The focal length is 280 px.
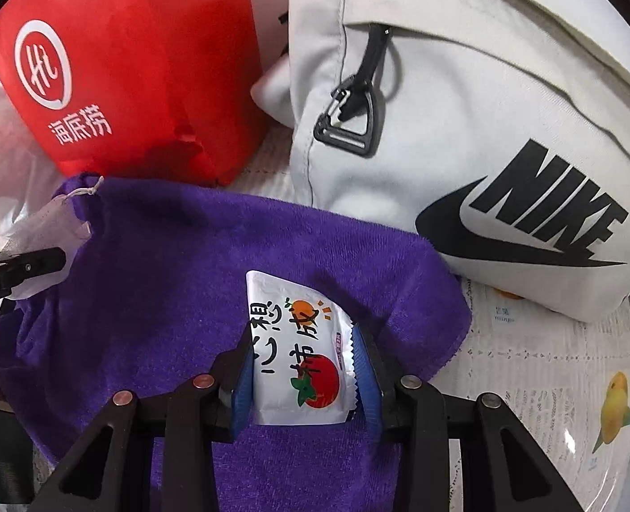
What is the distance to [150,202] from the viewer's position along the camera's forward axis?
6.73 inches

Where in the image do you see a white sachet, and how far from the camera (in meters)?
(296,349), 0.104 meters

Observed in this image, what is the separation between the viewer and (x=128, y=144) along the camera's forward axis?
0.15 metres

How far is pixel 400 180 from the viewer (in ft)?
0.39

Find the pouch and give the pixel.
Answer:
[51, 223]

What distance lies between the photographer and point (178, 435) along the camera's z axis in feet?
0.17

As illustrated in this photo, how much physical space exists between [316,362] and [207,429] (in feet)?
0.18

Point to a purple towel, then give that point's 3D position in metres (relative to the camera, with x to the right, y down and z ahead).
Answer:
(158,291), at (-0.102, 0.023, 0.159)

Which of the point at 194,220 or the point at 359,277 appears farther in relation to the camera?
the point at 194,220

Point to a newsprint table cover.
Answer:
(547,357)

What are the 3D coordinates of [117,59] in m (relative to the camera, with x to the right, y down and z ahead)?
(-0.105, -0.107, 0.090)

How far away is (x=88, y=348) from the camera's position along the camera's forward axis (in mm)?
138

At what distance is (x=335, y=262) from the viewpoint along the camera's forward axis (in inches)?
5.81

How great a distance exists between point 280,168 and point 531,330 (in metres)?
0.23

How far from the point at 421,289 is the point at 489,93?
0.09m

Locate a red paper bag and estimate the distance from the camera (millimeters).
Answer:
[145,89], 110 millimeters

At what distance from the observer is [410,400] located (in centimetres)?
6.8

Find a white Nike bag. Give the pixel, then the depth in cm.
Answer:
(480, 133), 9.1 cm

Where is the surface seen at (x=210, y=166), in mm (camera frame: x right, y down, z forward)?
(-71, -61, 171)

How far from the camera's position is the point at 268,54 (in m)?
0.18

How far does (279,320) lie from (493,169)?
0.11 meters

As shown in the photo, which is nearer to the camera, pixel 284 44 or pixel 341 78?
pixel 341 78

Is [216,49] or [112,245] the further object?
[112,245]
